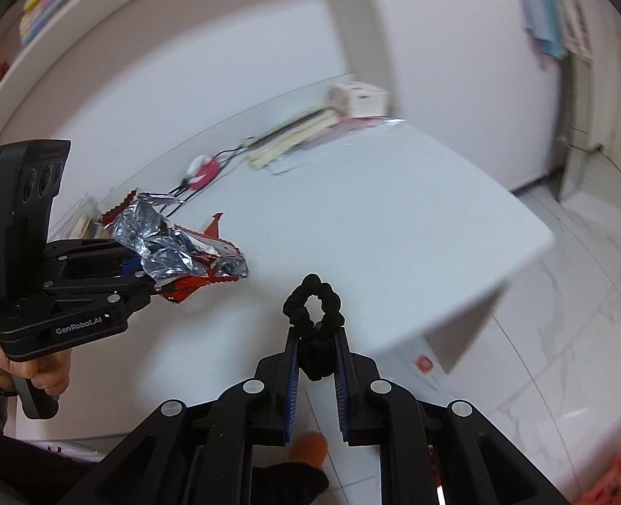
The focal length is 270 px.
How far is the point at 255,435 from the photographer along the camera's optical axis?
0.201 ft

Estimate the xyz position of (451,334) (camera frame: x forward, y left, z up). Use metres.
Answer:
(0.635, -0.388, -0.220)

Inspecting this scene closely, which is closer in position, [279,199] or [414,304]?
[414,304]

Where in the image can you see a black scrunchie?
(313, 309)

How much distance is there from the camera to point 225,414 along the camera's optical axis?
0.199 feet

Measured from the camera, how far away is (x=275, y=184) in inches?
18.93

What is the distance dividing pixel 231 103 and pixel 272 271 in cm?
46.8

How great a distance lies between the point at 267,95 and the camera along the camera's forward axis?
576 millimetres

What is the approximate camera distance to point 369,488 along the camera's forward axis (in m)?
0.600

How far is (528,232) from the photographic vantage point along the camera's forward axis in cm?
26.0

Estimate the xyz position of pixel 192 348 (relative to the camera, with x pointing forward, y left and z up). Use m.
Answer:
(0.302, 0.151, -0.120)

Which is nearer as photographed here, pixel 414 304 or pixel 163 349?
pixel 414 304

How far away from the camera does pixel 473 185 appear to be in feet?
1.117

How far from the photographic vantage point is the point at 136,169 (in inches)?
22.61

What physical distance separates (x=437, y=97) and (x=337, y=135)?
46.9cm

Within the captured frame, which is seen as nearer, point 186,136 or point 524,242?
point 524,242

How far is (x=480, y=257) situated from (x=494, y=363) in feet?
2.540

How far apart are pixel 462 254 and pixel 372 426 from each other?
0.271 metres
